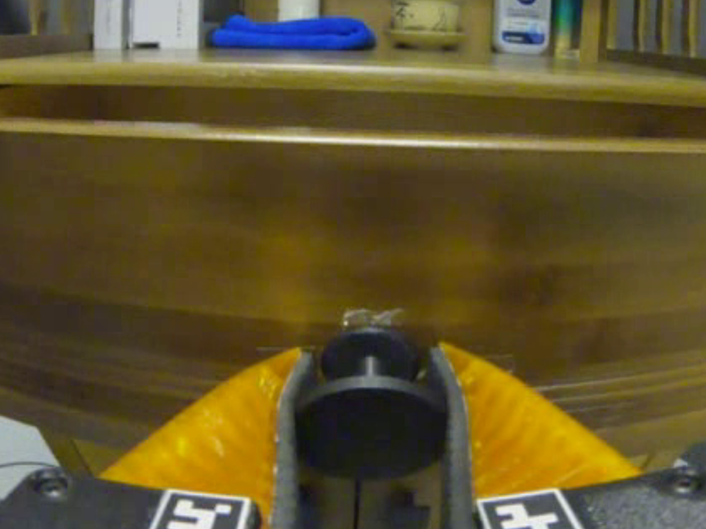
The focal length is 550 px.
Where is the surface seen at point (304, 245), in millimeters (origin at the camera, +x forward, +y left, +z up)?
(152, 13, 6)

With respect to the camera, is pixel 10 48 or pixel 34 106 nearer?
pixel 34 106

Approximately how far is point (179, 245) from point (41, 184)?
4.9 cm

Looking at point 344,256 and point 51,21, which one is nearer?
point 344,256

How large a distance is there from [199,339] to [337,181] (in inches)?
2.82

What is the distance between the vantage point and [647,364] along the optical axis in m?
0.17

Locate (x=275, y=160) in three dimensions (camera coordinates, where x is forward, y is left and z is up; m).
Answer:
(0.142, 0.021, 0.031)

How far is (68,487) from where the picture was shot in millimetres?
75

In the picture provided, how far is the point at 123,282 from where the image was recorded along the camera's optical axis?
0.16m

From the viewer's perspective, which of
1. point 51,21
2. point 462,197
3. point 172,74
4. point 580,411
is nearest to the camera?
point 462,197

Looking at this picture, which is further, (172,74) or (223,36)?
(223,36)

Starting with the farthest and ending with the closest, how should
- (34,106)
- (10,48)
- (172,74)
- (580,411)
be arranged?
(10,48) > (34,106) > (172,74) > (580,411)

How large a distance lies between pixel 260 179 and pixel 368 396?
0.07m

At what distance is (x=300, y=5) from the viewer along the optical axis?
501mm

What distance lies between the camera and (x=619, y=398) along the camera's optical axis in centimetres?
17.7

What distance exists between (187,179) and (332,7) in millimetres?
498

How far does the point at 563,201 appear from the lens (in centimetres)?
14.5

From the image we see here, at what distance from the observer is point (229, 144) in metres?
0.14

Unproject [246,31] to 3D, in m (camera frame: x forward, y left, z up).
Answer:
(0.431, 0.095, 0.227)

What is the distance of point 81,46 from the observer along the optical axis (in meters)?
0.41

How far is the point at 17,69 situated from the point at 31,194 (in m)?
0.18

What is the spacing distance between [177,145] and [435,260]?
79 mm

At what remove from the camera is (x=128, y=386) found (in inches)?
6.87
